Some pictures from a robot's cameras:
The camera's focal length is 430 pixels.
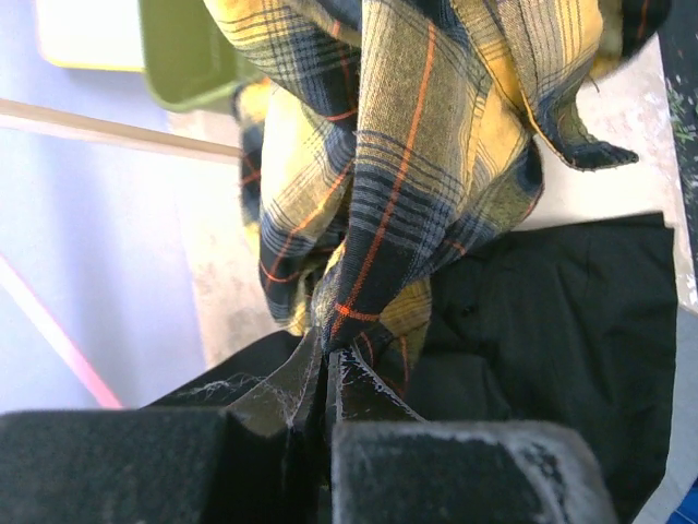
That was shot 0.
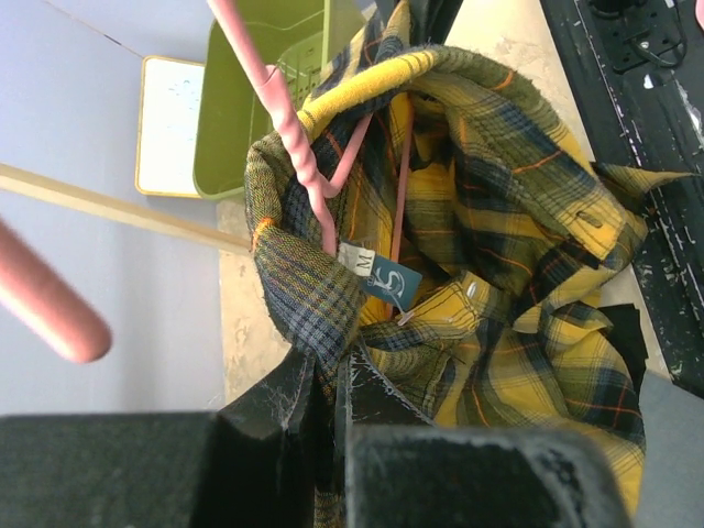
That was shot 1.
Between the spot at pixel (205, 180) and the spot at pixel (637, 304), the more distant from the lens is the spot at pixel (205, 180).
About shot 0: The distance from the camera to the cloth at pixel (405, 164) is 0.120 metres.
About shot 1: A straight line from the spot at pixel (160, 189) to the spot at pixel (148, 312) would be 0.223 metres long.
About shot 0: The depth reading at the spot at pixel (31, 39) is 0.592 metres.
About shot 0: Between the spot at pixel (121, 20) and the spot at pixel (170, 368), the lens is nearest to the spot at pixel (121, 20).
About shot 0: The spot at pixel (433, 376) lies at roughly 0.383 metres from the camera.
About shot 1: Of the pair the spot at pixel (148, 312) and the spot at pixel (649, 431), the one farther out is the spot at pixel (148, 312).
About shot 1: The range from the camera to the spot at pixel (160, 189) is 0.776 metres.
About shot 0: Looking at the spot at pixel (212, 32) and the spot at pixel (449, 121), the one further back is the spot at pixel (212, 32).
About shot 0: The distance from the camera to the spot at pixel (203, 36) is 0.618 metres.
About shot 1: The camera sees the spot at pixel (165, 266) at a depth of 0.803 metres.
